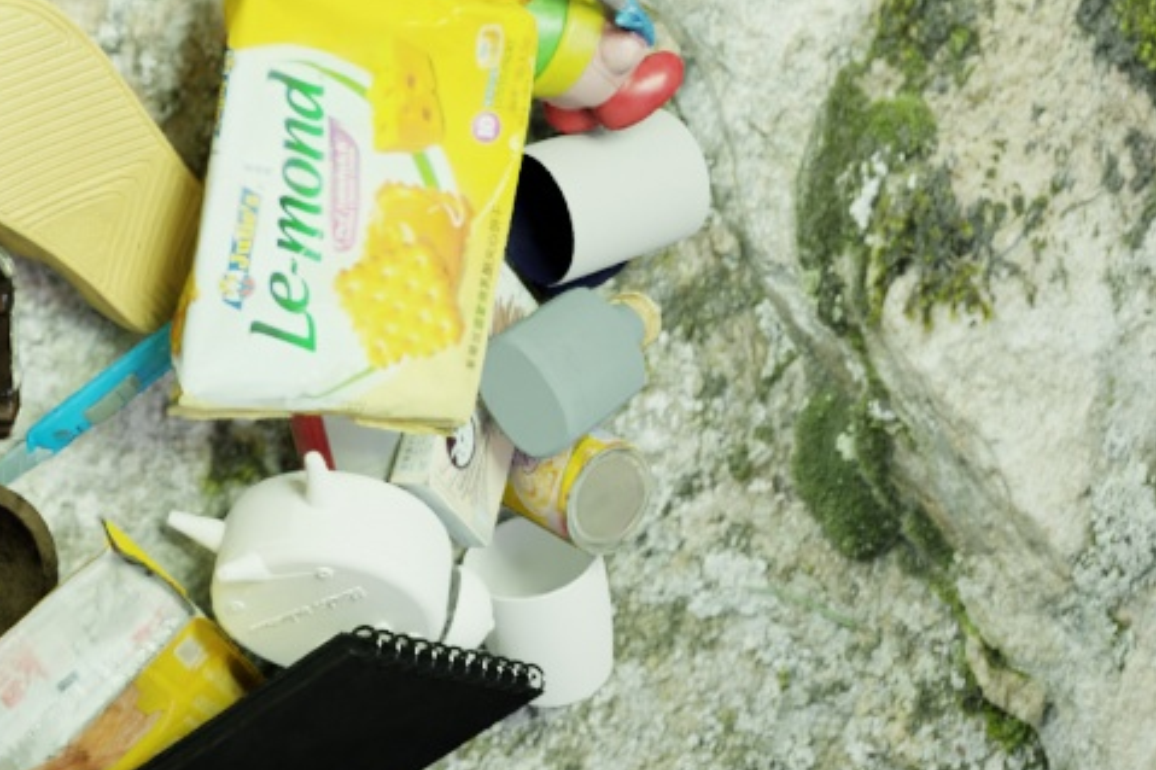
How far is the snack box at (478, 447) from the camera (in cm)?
122.5
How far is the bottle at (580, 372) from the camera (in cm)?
124.2
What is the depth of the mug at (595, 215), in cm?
126.5
